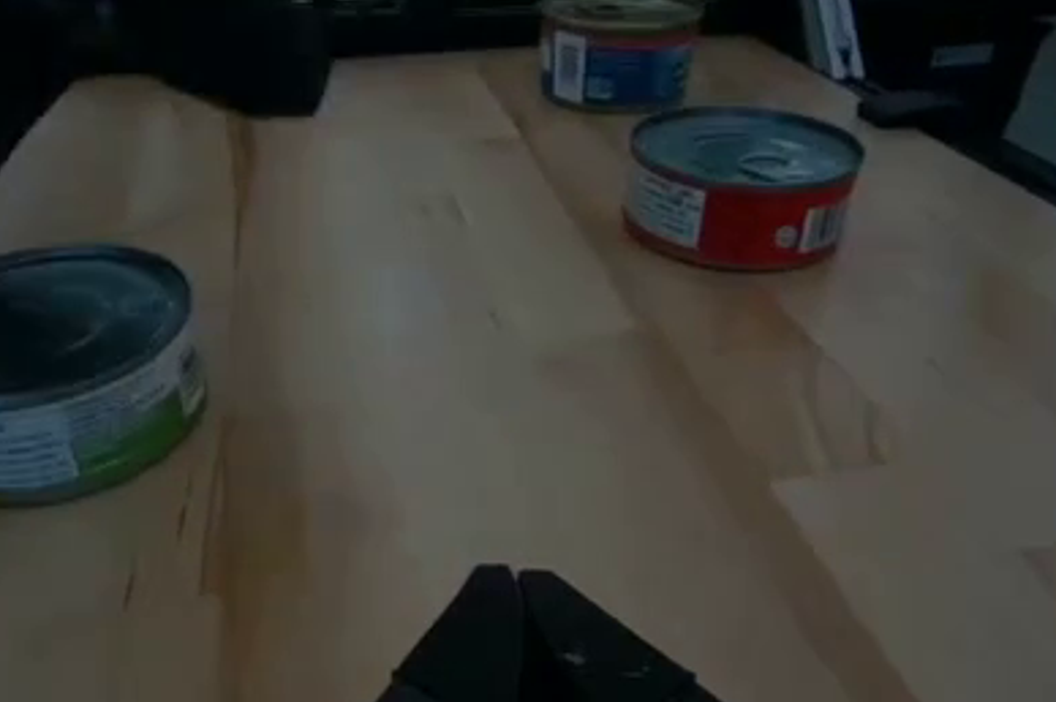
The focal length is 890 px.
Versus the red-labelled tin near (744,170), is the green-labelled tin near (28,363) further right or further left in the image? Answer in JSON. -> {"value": "left"}
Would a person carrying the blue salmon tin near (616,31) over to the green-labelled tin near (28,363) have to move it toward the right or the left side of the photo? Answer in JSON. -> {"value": "left"}
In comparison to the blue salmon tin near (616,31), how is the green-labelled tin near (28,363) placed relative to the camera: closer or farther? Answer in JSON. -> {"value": "closer"}
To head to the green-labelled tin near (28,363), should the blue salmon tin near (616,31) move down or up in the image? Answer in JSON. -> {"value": "down"}
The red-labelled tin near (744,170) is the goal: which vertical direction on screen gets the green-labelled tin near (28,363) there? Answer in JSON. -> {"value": "up"}
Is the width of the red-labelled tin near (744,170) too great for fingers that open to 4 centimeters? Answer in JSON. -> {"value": true}
